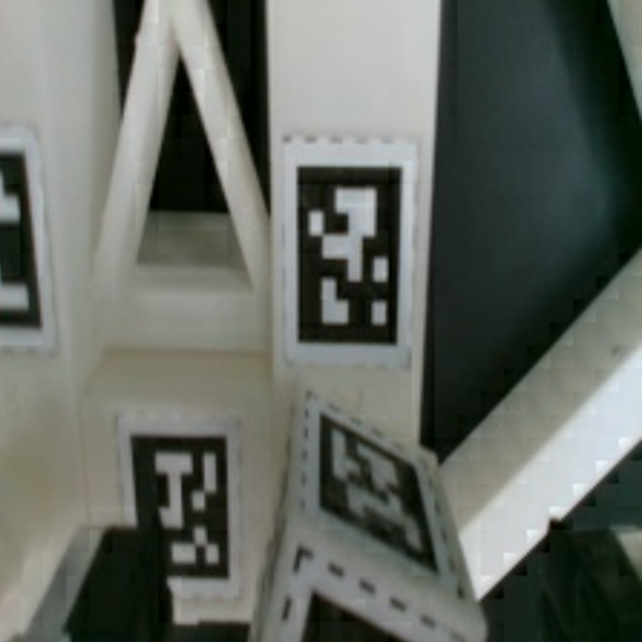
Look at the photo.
Q: Can you estimate how far point 369,61 is from point 197,378?
(a) 2.1 inches (b) 1.4 inches
A: a
Q: Give me the range from the camera to point 266,467.
(a) 5.7 inches (b) 8.0 inches (c) 4.0 inches (d) 11.3 inches
A: c
Q: Quick one: depth of point 67,508?
(a) 2.1 inches (b) 1.1 inches (c) 0.6 inches (d) 4.1 inches
A: d
Q: Report the depth value at point 511,554.
(a) 7.0 inches (b) 12.1 inches (c) 21.0 inches (d) 4.0 inches
A: a
Q: For this image, is point 280,421 less than 5 inches away from the camera?
(a) No (b) Yes
A: b
Q: How much is the distance from point 511,554 to point 280,421?
(a) 24.8 inches (b) 8.2 inches (c) 14.3 inches (d) 4.7 inches
A: d
Q: What's the distance between point 266,467 and point 214,559?
A: 0.7 inches
Q: I want to know how far point 369,61 is from the camera.
(a) 3.4 inches (b) 1.9 inches
A: a
